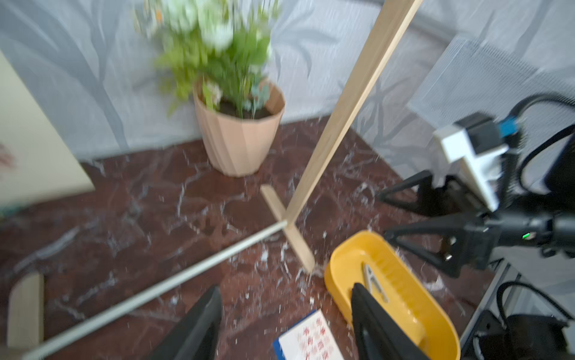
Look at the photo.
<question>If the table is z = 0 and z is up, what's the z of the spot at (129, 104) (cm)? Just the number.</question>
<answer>9.0</answer>
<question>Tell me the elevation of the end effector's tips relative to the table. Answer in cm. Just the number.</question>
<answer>32.3</answer>
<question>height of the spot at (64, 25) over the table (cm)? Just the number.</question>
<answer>23.5</answer>
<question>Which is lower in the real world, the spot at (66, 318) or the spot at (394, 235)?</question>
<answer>spot at (66, 318)</answer>
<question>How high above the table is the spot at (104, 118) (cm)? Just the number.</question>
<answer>6.3</answer>
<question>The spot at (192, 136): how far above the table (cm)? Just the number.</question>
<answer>0.0</answer>
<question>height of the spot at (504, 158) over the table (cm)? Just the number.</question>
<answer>34.2</answer>
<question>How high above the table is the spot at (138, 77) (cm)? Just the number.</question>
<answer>14.8</answer>
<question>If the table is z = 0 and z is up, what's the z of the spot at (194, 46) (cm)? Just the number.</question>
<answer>28.6</answer>
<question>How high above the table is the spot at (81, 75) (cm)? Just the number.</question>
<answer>15.7</answer>
